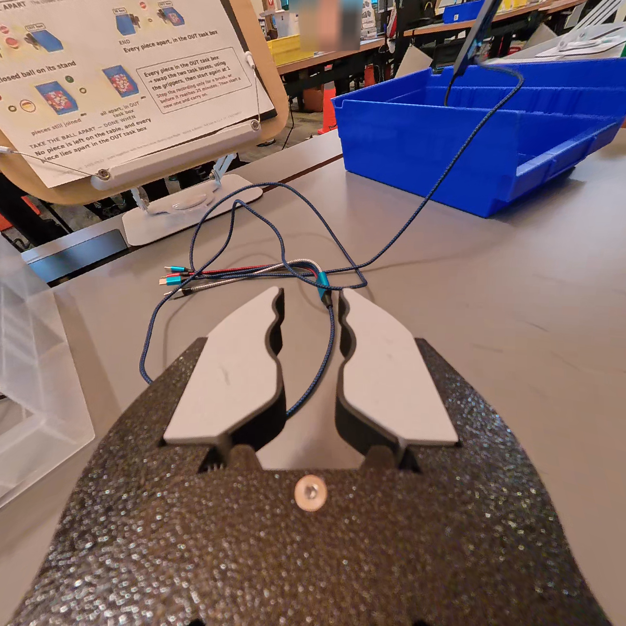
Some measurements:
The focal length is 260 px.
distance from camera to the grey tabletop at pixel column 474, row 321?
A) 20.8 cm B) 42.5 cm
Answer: A) 20.8 cm
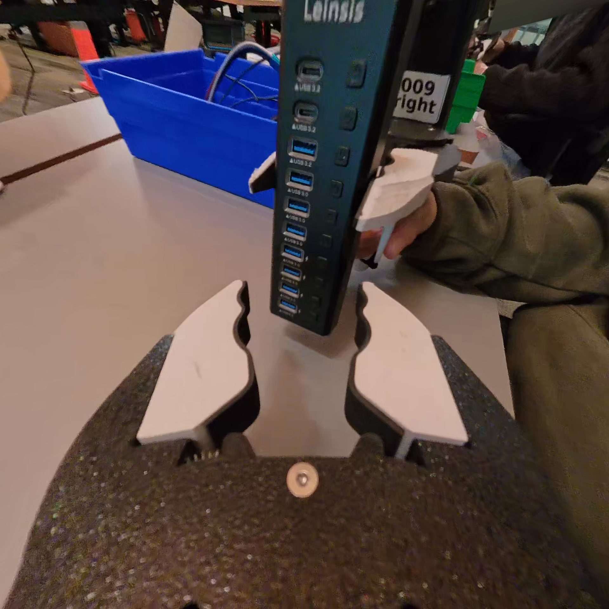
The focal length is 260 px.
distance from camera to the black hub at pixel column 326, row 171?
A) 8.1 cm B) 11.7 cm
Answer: B) 11.7 cm
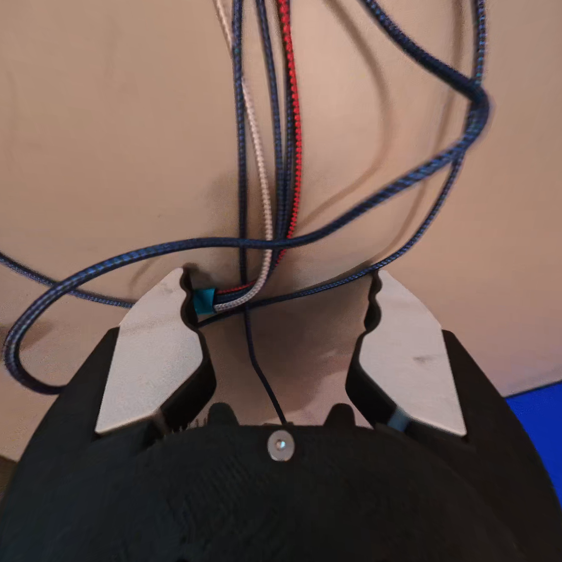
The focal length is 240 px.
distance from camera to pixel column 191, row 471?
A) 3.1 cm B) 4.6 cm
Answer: B) 4.6 cm
